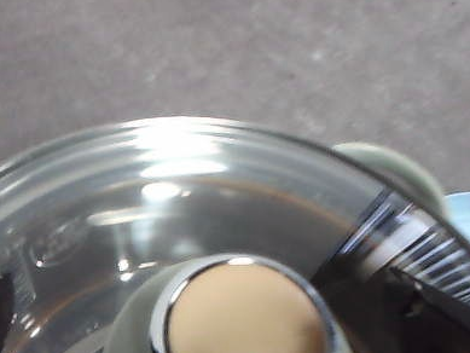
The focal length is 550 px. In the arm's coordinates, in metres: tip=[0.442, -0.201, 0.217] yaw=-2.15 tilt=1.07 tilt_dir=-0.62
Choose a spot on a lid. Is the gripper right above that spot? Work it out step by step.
Lid: pixel (100, 207)
Where the gripper would land: (197, 303)
Error right in the image ≈ -0.037 m
Error up in the image ≈ 0.074 m
Image right, in the arm's axes = (cos(yaw), sin(yaw)) = (cos(-2.15), sin(-2.15)) = (-0.547, -0.837)
Image up, in the arm's axes = (-sin(yaw), cos(yaw)) = (0.837, -0.547)
Move = error right × image right + error up × image up = -0.037 × (-0.547, -0.837) + 0.074 × (0.837, -0.547) = (0.082, -0.010) m
New position = tip + move = (0.442, -0.201) + (0.082, -0.010) = (0.524, -0.211) m
Length of the move = √(0.082² + (-0.010)²) = 0.083 m
Lined up (within 0.02 m)? 0.083 ≥ 0.02, so no
